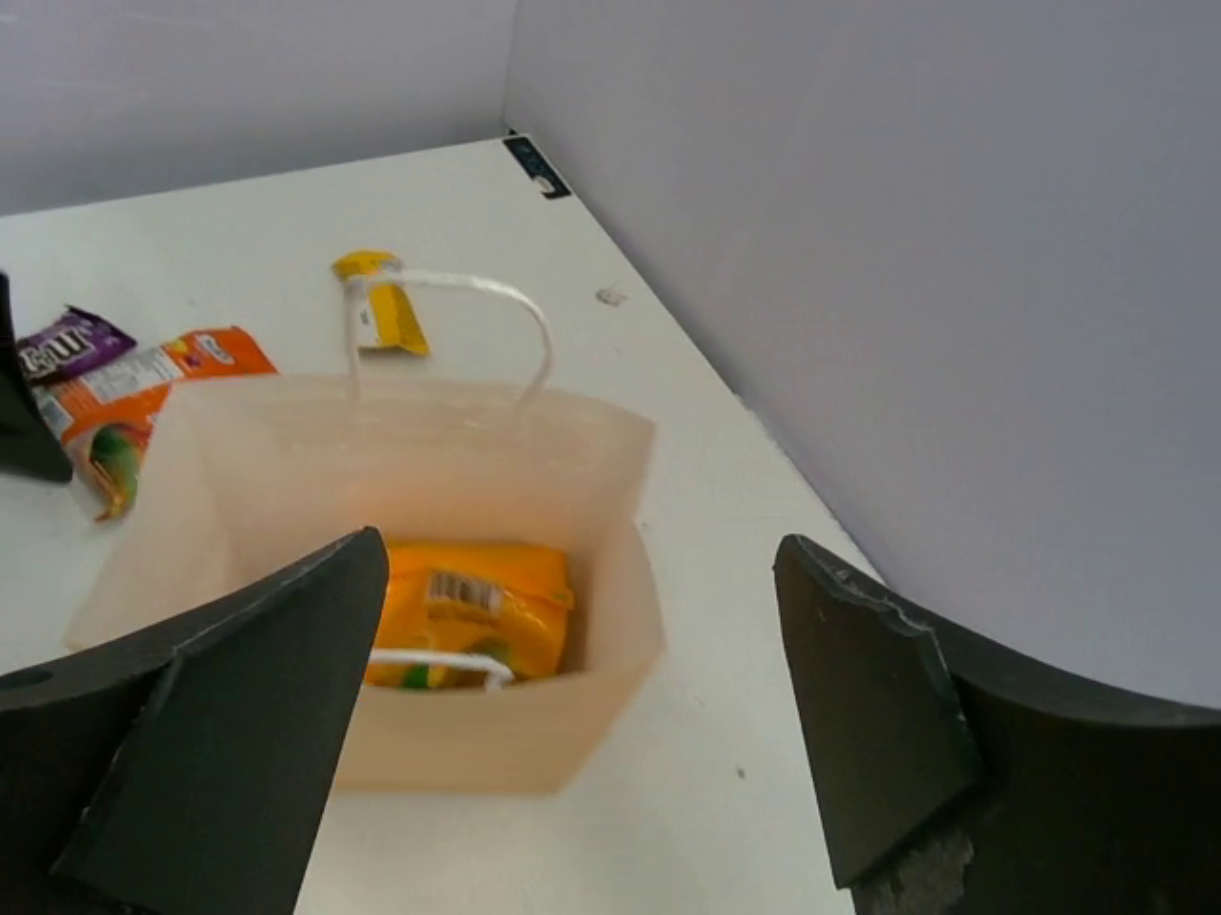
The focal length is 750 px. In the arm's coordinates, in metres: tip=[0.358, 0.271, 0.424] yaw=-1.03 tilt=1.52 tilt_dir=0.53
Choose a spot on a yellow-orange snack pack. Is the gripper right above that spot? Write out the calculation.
Yellow-orange snack pack: at (468, 607)
Going straight down, the gripper lands at: (436, 862)
Offset right in the picture ≈ -0.007 m, after correcting for the viewing angle (in raw pixels, the point is right of the landing spot)
Offset up in the picture ≈ 0.108 m
Picture right, in the arm's axes = (cos(yaw), sin(yaw)) = (cos(-1.03), sin(-1.03)) = (0.515, -0.857)
Picture up, in the arm's axes = (-sin(yaw), cos(yaw)) = (0.857, 0.515)
Move = offset right × picture right + offset up × picture up = -0.007 × (0.515, -0.857) + 0.108 × (0.857, 0.515) = (0.089, 0.062) m
Target = tip + move = (0.358, 0.271) + (0.089, 0.062) = (0.447, 0.333) m
Length of the move = √(0.089² + 0.062²) = 0.108 m
Lined up (within 0.02 m)? 0.108 ≥ 0.02, so no
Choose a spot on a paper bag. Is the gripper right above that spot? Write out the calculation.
Paper bag: at (437, 736)
Going straight down, the gripper lands at: (436, 862)
Offset right in the picture ≈ -0.015 m
Offset up in the picture ≈ 0.032 m
Picture right, in the arm's axes = (cos(yaw), sin(yaw)) = (cos(-1.03), sin(-1.03)) = (0.515, -0.857)
Picture up, in the arm's axes = (-sin(yaw), cos(yaw)) = (0.857, 0.515)
Move = offset right × picture right + offset up × picture up = -0.015 × (0.515, -0.857) + 0.032 × (0.857, 0.515) = (0.020, 0.029) m
Target = tip + move = (0.358, 0.271) + (0.020, 0.029) = (0.378, 0.300) m
Length of the move = √(0.020² + 0.029²) = 0.035 m
Lined up (within 0.02 m)? 0.035 ≥ 0.02, so no
